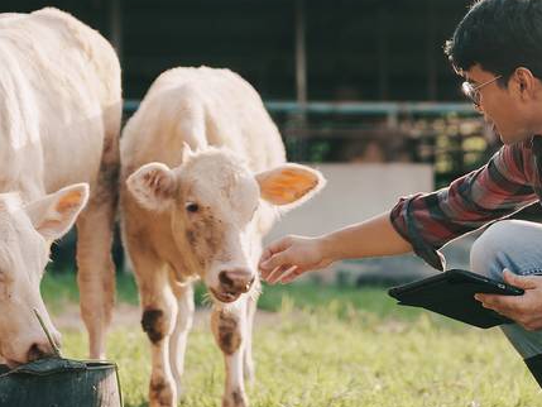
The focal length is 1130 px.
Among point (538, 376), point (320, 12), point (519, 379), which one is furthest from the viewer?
point (320, 12)

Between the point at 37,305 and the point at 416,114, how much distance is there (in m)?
11.7

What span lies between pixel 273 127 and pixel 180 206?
2.22m

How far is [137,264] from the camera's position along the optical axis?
18.2 feet

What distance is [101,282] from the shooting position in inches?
251

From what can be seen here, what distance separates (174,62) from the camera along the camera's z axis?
15.8 m

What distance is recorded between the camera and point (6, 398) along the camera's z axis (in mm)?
3350

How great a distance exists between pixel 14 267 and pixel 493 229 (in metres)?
1.70

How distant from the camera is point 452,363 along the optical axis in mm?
6404

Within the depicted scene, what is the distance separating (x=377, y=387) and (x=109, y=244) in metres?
1.83

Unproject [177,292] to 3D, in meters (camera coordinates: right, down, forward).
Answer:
(-0.50, 0.47, 6.02)

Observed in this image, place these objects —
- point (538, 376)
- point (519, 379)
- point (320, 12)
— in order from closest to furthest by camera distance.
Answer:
point (538, 376) < point (519, 379) < point (320, 12)

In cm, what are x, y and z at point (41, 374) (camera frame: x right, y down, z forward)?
(-69, 51, 338)

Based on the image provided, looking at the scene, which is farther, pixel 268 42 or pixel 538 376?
pixel 268 42

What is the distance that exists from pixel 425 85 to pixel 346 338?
10.8 metres

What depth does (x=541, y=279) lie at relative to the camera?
3.32m

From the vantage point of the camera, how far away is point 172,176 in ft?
16.3

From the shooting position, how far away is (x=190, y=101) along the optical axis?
5652 mm

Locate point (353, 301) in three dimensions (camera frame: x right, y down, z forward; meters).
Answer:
(0.69, 0.82, 9.49)

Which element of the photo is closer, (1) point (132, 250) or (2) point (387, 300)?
(1) point (132, 250)

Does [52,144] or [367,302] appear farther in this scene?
[367,302]

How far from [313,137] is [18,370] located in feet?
34.2

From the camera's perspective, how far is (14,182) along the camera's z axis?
5.09 m
